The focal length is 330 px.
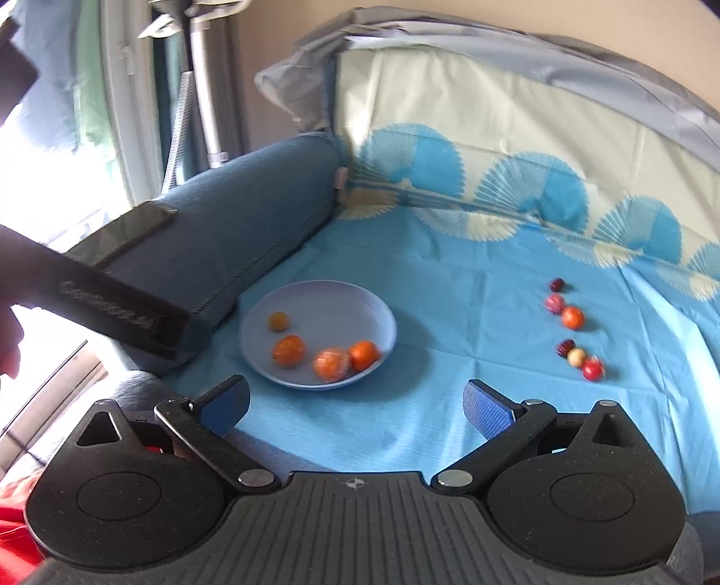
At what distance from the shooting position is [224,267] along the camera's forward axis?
1.530 ft

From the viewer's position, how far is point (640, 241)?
576 mm

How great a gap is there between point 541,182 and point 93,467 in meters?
0.80

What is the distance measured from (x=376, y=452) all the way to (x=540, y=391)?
0.717 ft

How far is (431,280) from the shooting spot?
555mm

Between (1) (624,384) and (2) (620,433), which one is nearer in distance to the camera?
(2) (620,433)

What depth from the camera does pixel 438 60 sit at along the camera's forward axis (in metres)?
0.59

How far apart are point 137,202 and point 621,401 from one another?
142.5 cm

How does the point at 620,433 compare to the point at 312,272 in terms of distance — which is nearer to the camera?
the point at 620,433

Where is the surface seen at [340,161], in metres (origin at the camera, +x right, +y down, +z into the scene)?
(-0.042, -0.338, 0.759)

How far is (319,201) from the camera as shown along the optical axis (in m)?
0.70

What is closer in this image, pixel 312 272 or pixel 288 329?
pixel 288 329

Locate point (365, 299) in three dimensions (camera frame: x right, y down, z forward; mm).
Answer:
(10, -5, 484)

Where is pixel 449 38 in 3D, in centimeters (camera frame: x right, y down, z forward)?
(19.7, -57.1, 54.4)

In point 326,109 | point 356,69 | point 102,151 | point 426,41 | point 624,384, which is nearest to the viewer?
point 624,384

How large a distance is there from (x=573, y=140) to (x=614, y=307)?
0.37 metres

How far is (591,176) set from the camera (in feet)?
1.89

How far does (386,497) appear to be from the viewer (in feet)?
0.17

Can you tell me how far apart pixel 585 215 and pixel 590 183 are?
7.5cm

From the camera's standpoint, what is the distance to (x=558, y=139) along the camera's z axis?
575 millimetres

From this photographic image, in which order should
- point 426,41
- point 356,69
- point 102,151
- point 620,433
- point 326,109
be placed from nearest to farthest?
point 620,433
point 426,41
point 356,69
point 326,109
point 102,151

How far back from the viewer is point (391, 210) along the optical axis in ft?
2.49

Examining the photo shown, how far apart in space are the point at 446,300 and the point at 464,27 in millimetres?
619
